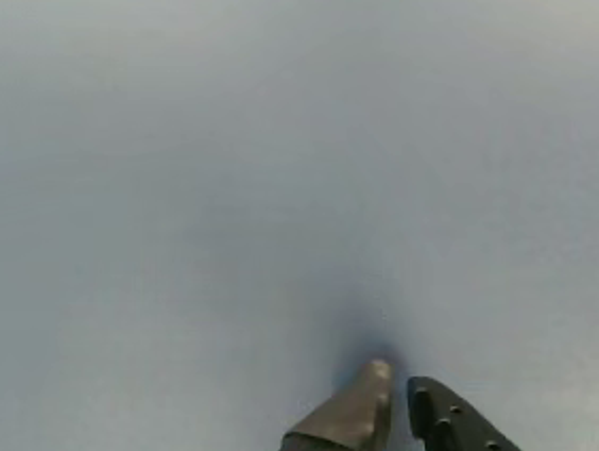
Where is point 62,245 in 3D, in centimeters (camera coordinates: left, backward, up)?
(6.6, -15.0, -0.6)

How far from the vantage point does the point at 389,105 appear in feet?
0.467

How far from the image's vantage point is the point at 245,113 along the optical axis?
147mm

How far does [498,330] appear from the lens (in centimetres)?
13.2

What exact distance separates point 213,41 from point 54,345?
0.096 m

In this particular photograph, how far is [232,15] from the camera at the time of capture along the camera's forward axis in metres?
0.152

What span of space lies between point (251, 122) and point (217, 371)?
6.8 cm

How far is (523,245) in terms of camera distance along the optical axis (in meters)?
0.133

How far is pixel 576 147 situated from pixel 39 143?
0.490ft

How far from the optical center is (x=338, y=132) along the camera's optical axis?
0.143 meters

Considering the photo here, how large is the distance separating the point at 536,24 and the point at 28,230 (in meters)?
0.153

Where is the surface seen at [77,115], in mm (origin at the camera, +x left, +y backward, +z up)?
(64, -154, 32)

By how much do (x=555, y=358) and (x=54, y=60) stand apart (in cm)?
16.2

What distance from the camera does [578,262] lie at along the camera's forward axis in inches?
5.16

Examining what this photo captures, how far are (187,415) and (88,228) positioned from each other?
0.192 feet

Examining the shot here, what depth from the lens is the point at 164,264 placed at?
0.145 m

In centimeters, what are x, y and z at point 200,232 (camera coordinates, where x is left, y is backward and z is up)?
(2.7, -14.5, -0.2)

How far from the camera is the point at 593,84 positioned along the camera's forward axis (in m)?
0.136
